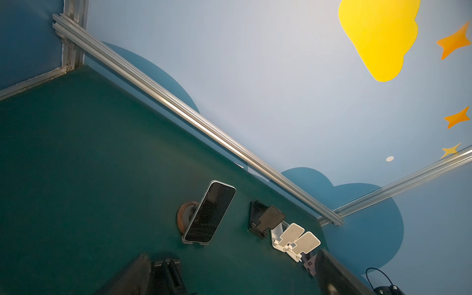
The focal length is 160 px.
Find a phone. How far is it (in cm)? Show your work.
Location: (212, 208)
Edges: (194, 242), (225, 183)
Size in the image = √((225 − 194)² + (242 − 183)²) = 67 px
Actual size ≈ 14.2 cm
Depth = focal length × actual size / size in the image = 160 × 14.2 / 67 = 33.9 cm
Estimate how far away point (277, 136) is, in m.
0.581
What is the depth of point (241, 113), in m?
0.534
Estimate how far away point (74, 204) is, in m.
0.284
